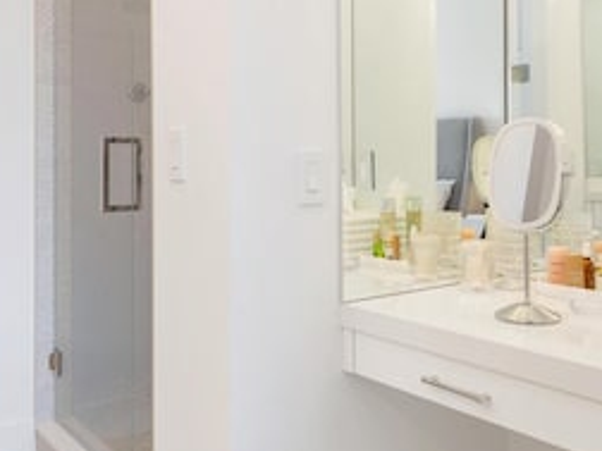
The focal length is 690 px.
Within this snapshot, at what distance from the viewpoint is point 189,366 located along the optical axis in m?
1.66

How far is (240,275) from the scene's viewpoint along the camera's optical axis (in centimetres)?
150

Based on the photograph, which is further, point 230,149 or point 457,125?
point 457,125

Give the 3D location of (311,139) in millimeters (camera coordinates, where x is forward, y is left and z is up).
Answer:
(1603, -25, 206)

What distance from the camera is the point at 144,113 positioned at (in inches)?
85.8

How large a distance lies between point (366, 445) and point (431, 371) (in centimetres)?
35

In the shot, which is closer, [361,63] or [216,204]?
[216,204]

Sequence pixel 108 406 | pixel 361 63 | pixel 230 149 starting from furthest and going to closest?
pixel 108 406 > pixel 361 63 > pixel 230 149

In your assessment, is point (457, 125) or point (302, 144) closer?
point (302, 144)

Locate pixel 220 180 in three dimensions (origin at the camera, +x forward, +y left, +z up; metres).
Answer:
(1.50, 0.17, 0.10)

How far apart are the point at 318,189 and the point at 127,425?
1.19 m

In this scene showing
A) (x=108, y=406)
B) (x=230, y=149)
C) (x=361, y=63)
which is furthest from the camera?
(x=108, y=406)

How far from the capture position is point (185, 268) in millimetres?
1647

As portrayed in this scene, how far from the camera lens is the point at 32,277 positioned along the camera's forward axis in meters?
2.72

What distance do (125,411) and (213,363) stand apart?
0.96m

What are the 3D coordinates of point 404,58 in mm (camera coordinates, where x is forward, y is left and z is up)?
(1961, -300, 488)

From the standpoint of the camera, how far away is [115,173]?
7.87 feet

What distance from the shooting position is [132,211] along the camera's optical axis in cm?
231

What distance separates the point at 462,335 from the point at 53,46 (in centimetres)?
203

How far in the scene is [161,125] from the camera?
1709 millimetres

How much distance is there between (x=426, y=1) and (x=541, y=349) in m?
1.11

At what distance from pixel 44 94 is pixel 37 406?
1211mm

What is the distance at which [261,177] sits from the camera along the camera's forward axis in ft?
4.97
